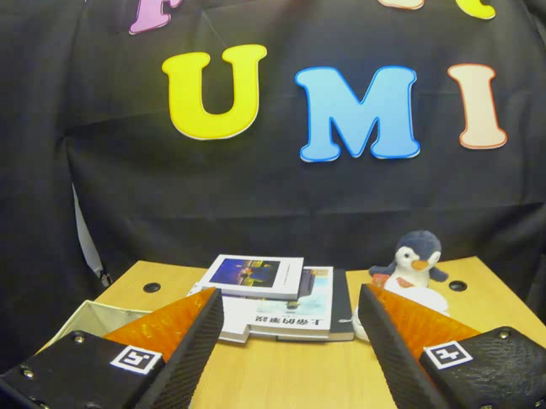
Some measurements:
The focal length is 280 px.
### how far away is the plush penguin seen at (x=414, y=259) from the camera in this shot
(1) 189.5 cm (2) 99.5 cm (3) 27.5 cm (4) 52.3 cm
4

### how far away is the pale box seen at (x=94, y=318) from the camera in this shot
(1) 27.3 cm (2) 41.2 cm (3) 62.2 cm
2

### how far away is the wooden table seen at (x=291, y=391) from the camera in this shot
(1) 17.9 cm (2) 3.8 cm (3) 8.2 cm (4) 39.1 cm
4

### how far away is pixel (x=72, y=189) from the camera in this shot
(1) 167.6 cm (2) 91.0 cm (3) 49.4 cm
2

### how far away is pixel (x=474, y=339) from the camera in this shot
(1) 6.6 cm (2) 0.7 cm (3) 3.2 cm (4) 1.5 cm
1

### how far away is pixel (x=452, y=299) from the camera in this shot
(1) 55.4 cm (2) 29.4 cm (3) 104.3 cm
1

